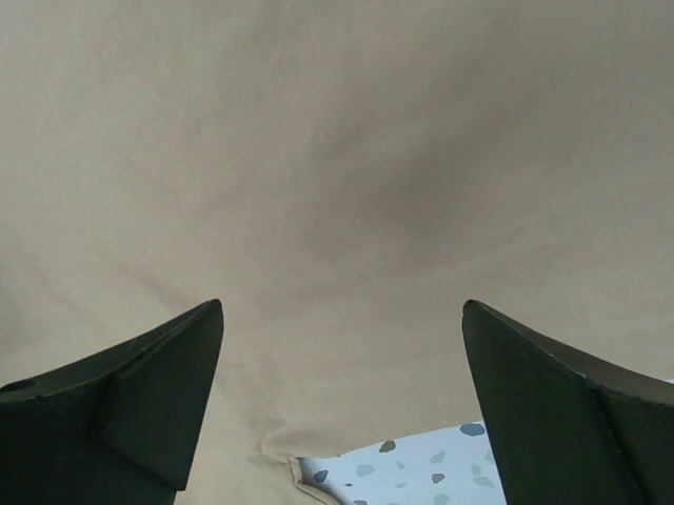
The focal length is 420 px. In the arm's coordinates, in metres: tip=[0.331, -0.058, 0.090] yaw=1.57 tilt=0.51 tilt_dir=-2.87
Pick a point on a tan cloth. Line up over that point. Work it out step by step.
Tan cloth: pixel (344, 168)
Spot straight below the gripper: (365, 235)
Offset right in the image ≈ -0.011 m
Offset up in the image ≈ 0.036 m
Image right, in the arm's axes = (cos(yaw), sin(yaw)) = (cos(1.57), sin(1.57)) = (0.001, 1.000)
Image up, in the arm's axes = (-sin(yaw), cos(yaw)) = (-1.000, 0.001)
Move = offset right · image right + offset up · image up = -0.011 · (0.001, 1.000) + 0.036 · (-1.000, 0.001) = (-0.036, -0.011) m
Goal = tip + move = (0.331, -0.058) + (-0.036, -0.011) = (0.295, -0.069) m
Length of the move = √((-0.036)² + (-0.011)²) = 0.038 m
Lined up before the move (within 0.02 m)? 0.038 ≥ 0.02, so no
